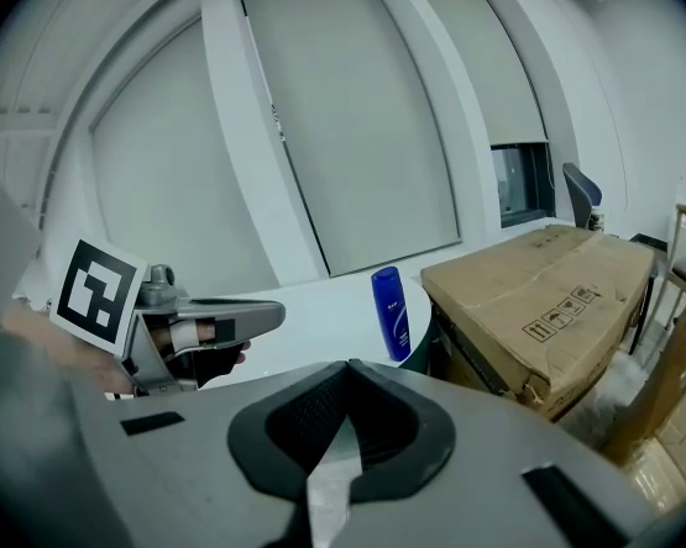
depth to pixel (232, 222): 88.5 cm
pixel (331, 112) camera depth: 72.1 cm
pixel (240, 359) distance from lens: 18.7 cm
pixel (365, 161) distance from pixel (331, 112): 29.3 cm
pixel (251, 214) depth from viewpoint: 76.3 cm
